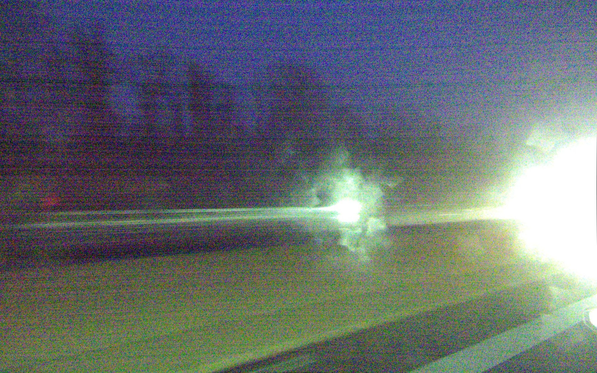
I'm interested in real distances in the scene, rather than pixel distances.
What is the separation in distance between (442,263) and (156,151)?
42.6 meters

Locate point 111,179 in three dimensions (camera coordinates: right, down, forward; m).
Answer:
(-21.58, -0.96, 34.93)

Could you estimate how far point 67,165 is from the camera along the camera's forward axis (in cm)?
3712

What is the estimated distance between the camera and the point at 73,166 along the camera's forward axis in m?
37.8

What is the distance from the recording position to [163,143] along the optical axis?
41.3 m

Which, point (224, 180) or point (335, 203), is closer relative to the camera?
point (224, 180)

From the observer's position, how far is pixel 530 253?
224 inches

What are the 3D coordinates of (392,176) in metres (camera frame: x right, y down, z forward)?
(18.25, -2.34, 60.66)

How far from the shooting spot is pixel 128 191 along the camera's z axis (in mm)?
34385

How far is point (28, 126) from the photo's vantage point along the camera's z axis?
37.4 metres

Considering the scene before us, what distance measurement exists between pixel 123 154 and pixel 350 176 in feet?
129

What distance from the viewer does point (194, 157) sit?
40.6 meters

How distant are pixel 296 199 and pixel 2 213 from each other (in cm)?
3103

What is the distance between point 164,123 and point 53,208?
18481 millimetres

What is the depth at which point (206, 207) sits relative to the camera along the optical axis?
3285 centimetres

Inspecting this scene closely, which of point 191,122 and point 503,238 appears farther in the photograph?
point 191,122

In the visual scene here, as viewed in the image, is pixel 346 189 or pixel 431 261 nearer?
pixel 431 261

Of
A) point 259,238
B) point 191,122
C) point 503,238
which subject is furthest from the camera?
point 191,122

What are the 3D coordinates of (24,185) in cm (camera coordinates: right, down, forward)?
(-2660, -27, 2944)

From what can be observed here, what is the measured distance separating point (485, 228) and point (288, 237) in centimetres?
332

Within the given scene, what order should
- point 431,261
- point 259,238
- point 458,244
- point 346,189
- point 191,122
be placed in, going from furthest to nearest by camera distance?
point 191,122 > point 346,189 > point 458,244 > point 431,261 > point 259,238

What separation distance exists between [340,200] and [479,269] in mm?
45873

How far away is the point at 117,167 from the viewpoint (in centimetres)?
3573
